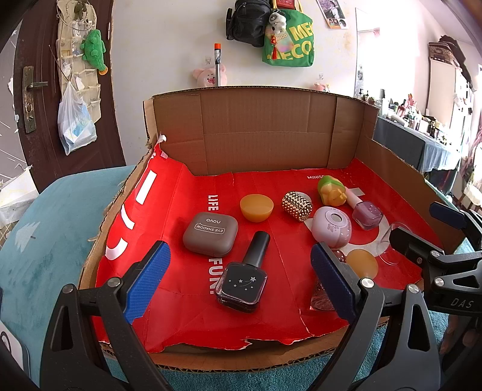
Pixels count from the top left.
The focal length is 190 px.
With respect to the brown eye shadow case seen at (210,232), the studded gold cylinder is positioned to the right in the frame.
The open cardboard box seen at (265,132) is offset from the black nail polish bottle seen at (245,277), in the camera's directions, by 3.4 cm to the right, 15.3 cm up and 13.7 cm forward.
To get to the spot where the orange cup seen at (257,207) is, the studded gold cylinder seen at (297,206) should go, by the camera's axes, 4.5 cm to the left, 0.1 cm down and 0.1 cm forward.
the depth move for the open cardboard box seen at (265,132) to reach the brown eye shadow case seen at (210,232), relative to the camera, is closer
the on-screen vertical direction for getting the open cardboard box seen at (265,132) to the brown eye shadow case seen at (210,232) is down
